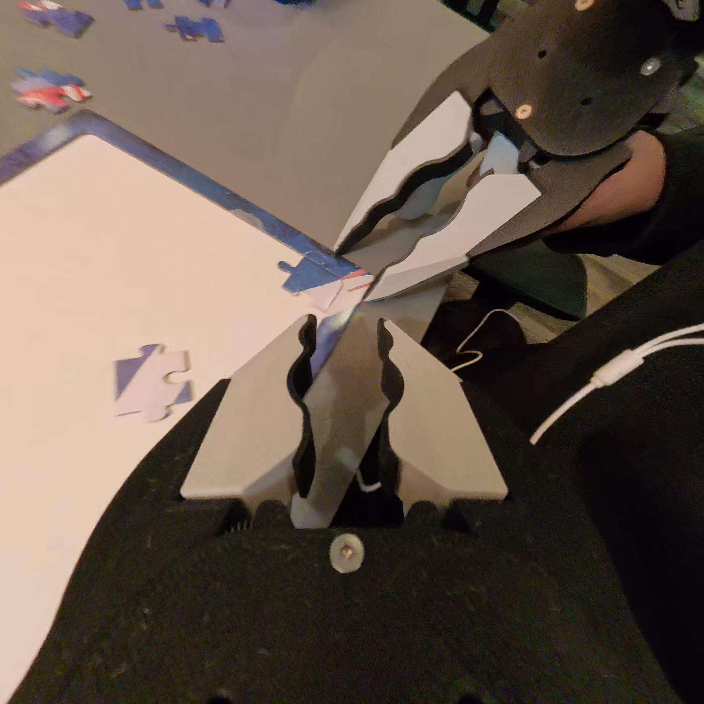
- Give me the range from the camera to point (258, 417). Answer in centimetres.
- Depth: 8.1 cm.
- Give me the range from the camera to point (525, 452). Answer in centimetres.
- Depth: 7.2 cm.
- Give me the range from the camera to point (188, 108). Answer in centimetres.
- Depth: 21.1 cm.
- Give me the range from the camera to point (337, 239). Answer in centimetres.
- Depth: 20.3 cm.
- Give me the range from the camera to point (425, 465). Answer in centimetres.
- Depth: 6.9 cm.
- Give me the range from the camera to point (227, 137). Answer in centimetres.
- Depth: 21.0 cm.
